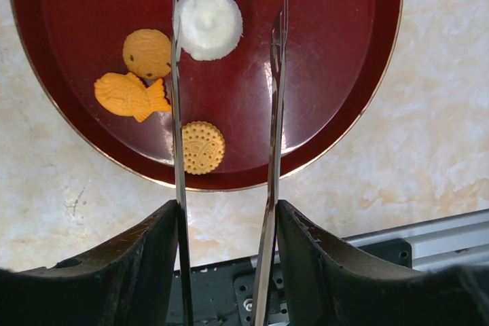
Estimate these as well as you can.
Query: How far ahead along the tool axis is the orange fish seen at (x=130, y=100) from the TCP? Round it.
Result: 5 in
Query: What lateral offset separates the red tray seen at (x=74, y=30) from the gripper's fingertips? Round it.
Result: left: 5 in
Query: Could you work out how far sideways the hand has to go to line up with the orange fish seen at (x=130, y=100)? Round it.
Result: left: 3 in
